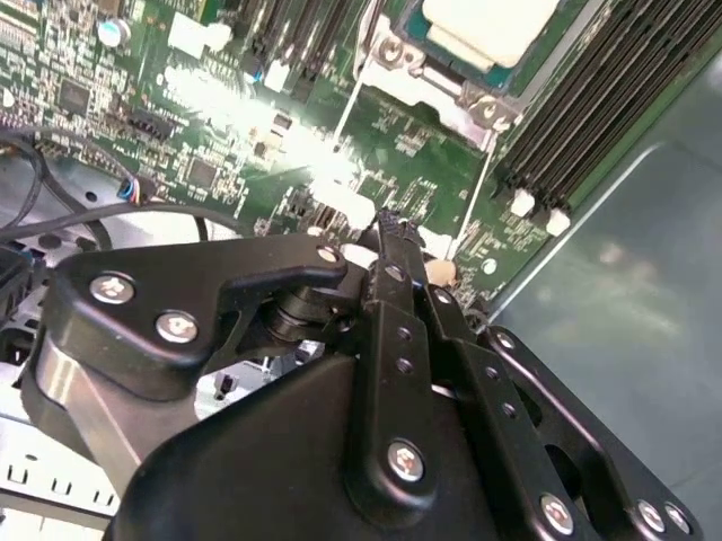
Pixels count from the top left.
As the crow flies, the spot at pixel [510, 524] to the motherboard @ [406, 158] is 0.161 metres.
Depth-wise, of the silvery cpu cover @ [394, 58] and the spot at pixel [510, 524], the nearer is the spot at pixel [510, 524].
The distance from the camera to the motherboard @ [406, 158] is 0.200 metres.
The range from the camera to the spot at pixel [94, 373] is 0.066 metres.
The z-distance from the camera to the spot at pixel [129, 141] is 0.197 metres.
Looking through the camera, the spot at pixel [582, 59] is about 0.175 metres away.
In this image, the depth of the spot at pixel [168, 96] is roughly 0.186 metres.
